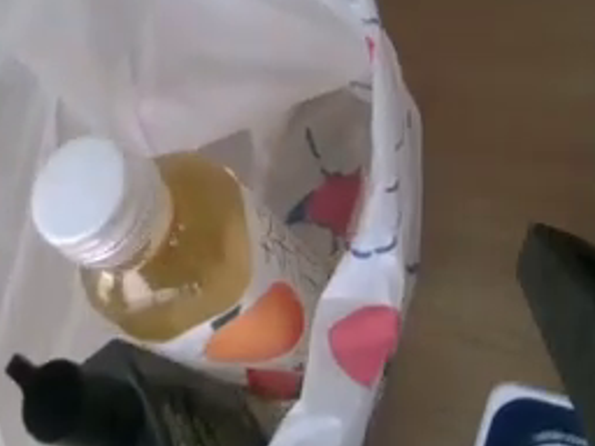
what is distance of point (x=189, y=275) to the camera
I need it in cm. 26.5 centimetres
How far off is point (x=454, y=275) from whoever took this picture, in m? 0.337 metres
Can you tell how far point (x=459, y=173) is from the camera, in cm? 36.0 centimetres
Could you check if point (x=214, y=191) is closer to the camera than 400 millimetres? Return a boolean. True
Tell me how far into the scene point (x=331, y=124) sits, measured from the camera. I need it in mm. 382 millimetres
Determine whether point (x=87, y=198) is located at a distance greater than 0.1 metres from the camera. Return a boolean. True
